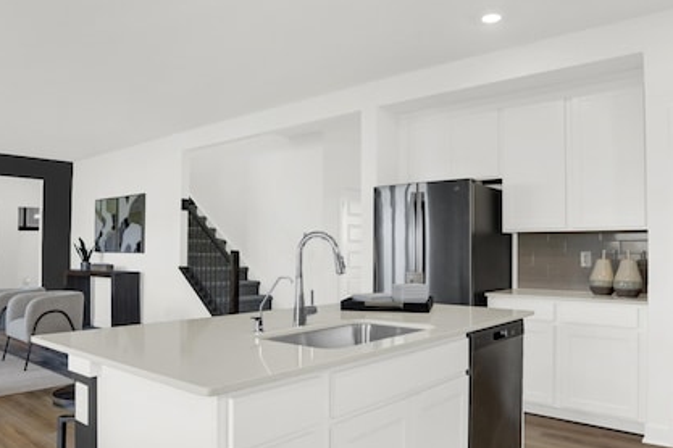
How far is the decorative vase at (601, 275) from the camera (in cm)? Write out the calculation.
Opposite edges: (604, 250), (600, 295)
True size ≈ 32.5 cm
Apparent size = sqrt((604 - 600)^2 + (295 - 250)^2) = 45 px
Focal length ≈ 560 px
Depth = focal length * true size / apparent size = 560 * 32.5 / 45 = 404.4 cm
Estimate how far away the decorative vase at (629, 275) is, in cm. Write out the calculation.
Opposite edges: (628, 253), (628, 297)
True size ≈ 30.6 cm
Apparent size = 297 - 253 = 44 px
Depth = focal length * true size / apparent size = 560 * 30.6 / 44 = 389.5 cm
